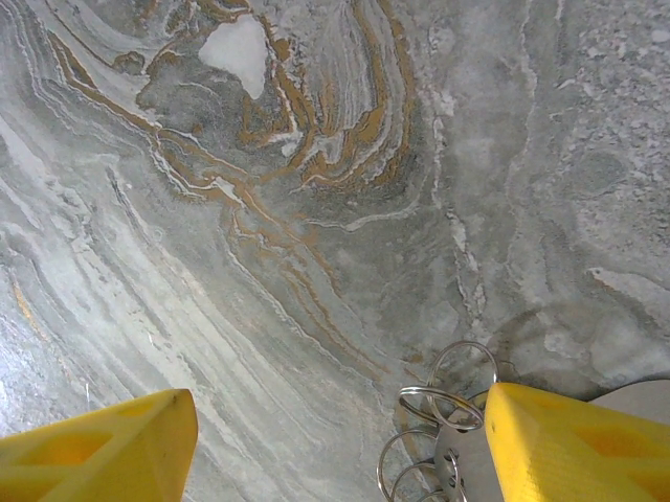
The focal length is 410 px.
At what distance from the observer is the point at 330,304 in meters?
0.12

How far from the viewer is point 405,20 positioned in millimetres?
101

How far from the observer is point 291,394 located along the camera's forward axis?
0.410 ft

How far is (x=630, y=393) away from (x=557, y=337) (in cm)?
2.3

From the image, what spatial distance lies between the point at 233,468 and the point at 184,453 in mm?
52

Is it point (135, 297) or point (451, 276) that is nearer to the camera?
point (451, 276)

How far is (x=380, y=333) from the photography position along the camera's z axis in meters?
0.12

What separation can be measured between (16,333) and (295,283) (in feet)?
0.34

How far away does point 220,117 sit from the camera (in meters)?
0.12

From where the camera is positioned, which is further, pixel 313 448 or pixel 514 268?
pixel 313 448

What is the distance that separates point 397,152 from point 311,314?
51 mm

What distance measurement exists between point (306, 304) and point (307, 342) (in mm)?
12

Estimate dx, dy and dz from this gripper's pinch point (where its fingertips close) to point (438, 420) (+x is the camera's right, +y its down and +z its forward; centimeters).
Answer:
(2.8, 1.3, 2.4)

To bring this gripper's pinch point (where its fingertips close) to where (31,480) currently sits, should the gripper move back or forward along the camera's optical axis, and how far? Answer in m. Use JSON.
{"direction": "back", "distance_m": 0.034}

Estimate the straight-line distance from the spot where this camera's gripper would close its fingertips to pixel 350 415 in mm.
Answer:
32

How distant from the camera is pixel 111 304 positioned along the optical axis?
0.13m

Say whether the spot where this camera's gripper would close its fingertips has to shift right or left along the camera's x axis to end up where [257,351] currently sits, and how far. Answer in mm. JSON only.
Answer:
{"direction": "left", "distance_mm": 25}

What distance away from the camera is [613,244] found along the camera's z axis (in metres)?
0.10

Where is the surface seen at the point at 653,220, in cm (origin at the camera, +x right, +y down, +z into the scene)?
(7.7, -0.8, 9.8)

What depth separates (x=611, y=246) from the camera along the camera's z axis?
101 mm

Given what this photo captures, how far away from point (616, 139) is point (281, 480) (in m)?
0.14

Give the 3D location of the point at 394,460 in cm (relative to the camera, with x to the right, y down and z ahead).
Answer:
(1.7, 6.3, 12.2)

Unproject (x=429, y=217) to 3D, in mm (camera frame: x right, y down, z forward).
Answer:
(25, -9, 108)

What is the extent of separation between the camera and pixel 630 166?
0.10 m

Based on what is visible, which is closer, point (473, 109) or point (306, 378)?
point (473, 109)
